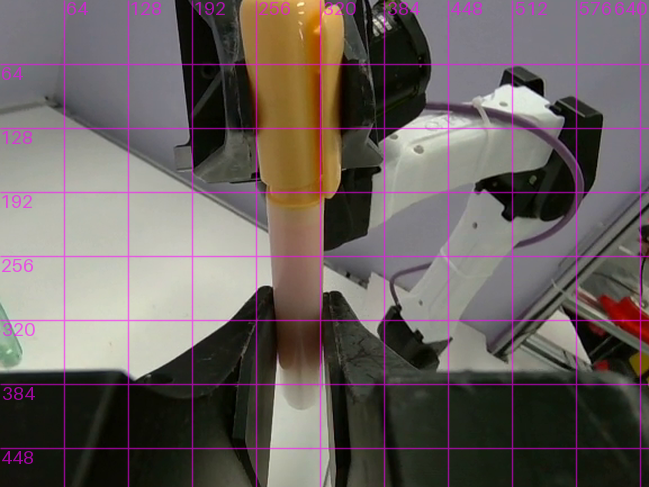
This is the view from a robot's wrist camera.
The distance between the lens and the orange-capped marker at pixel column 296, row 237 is 11 centimetres.
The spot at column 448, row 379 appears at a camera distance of 3 centimetres.
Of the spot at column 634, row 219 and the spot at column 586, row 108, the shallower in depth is the spot at column 586, row 108.
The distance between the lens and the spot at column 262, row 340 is 10 centimetres.
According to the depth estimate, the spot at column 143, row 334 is 52 centimetres from the camera.
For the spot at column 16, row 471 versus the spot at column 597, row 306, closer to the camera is the spot at column 16, row 471.
